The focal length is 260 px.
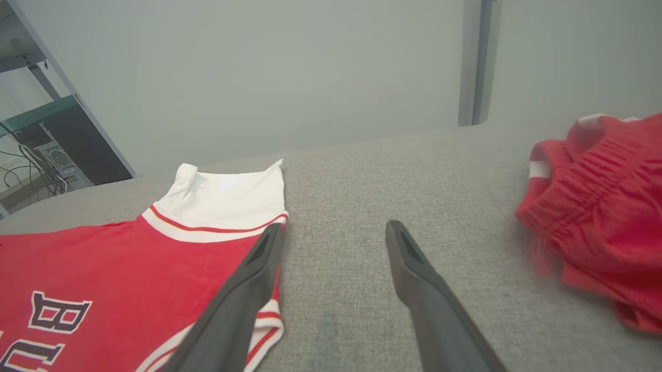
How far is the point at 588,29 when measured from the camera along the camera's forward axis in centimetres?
34.9

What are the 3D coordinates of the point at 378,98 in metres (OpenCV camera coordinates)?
(0.094, -0.164, 0.486)

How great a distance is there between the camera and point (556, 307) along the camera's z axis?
0.411 feet

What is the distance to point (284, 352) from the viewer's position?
137 millimetres

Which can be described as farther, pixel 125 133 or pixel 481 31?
pixel 125 133

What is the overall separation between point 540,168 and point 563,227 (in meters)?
0.094

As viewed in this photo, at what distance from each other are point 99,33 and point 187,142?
0.263 m

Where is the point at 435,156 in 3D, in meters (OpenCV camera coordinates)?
(0.113, -0.030, 0.271)

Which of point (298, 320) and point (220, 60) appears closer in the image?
point (298, 320)

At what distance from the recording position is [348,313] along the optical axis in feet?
0.483

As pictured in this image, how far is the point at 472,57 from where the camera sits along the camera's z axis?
41.4 centimetres

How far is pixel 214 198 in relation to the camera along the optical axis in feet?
0.849

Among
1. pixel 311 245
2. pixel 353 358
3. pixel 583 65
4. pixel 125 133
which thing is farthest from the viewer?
pixel 125 133

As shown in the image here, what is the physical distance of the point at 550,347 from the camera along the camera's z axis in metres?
0.112

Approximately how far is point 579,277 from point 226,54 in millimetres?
557

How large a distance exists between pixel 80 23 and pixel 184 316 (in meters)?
0.646

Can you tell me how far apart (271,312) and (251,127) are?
48.3cm

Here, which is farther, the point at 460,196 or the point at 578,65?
the point at 578,65

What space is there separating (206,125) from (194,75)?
0.362ft

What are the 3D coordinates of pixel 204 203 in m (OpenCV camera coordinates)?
(-0.125, 0.019, 0.255)

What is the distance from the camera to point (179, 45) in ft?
1.559

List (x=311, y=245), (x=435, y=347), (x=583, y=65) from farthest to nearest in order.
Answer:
(x=583, y=65) > (x=311, y=245) > (x=435, y=347)

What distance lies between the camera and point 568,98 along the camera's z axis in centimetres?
41.6
